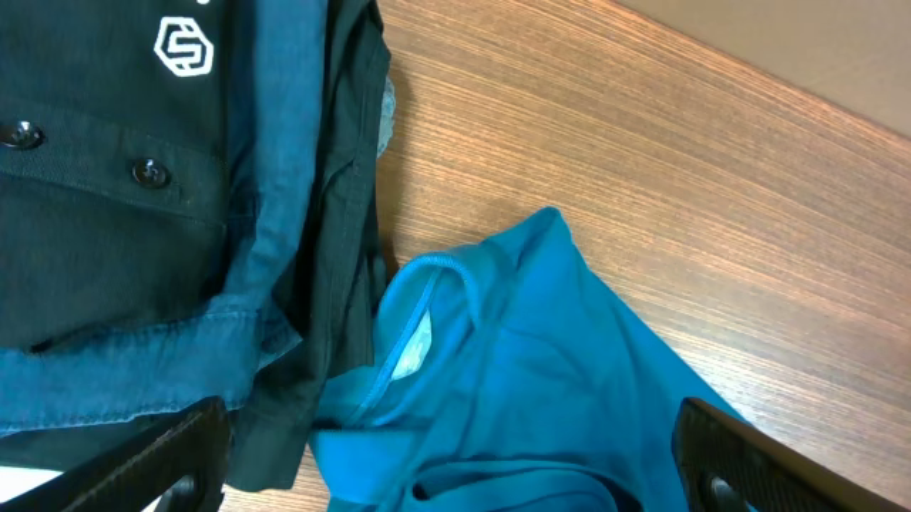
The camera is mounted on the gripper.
In image terms, the vertical direction the white hexagonal logo at (185,50) must move to reach the cloth at (507,413) is down.
The gripper lines up with the black garment at (111,215) by moving to the left.
Considering only the image's vertical axis, the way the black garment at (111,215) lies from the cloth at (507,413) is up.
